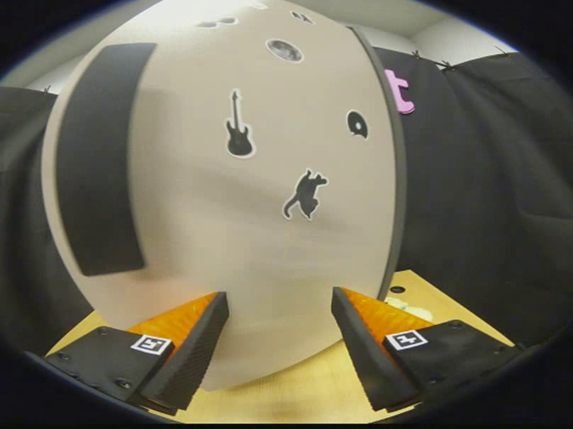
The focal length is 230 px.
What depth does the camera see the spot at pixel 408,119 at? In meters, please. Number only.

0.831

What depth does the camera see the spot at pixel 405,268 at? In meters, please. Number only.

0.958

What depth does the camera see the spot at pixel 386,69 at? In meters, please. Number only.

0.792

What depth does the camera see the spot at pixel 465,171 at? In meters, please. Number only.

0.858

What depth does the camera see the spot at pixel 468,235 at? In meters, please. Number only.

0.904

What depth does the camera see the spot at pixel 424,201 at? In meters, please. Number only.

0.892

